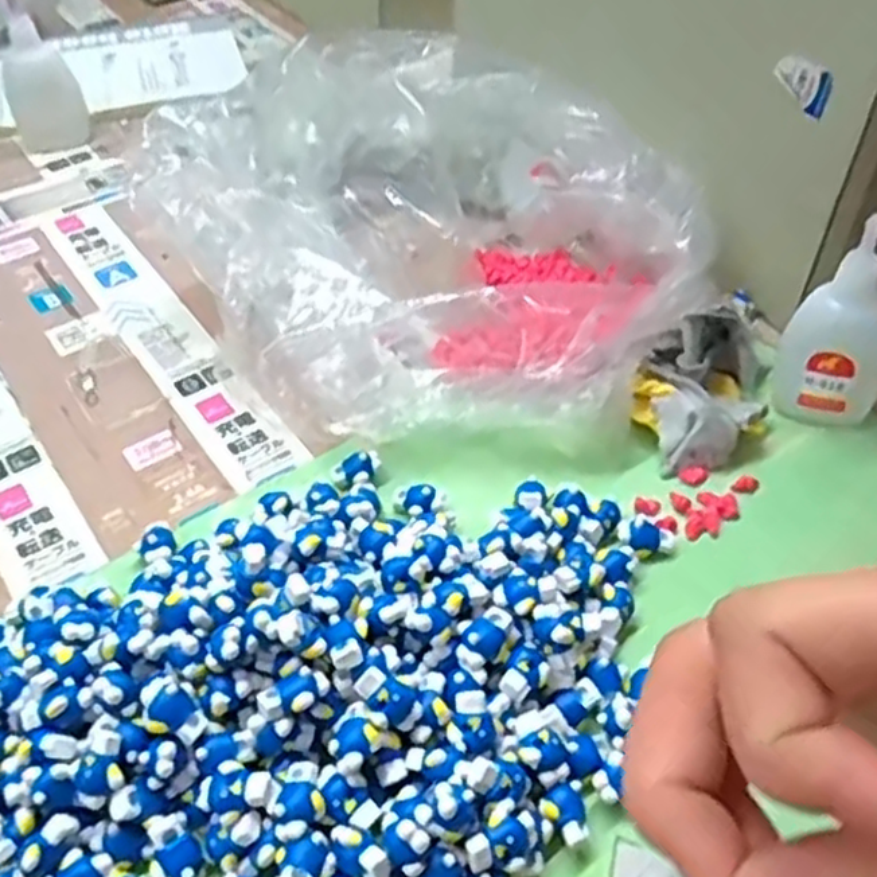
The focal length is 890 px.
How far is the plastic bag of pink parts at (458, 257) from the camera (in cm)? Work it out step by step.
Edge pixels: (135, 203), (704, 207)
Actual span ≈ 27.3 cm
Span in pixels = √((704 - 135)² + (207 - 203)²) = 569 px
Depth = focal length × actual span / span in pixels = 890 × 27.3 / 569 = 42.7 cm
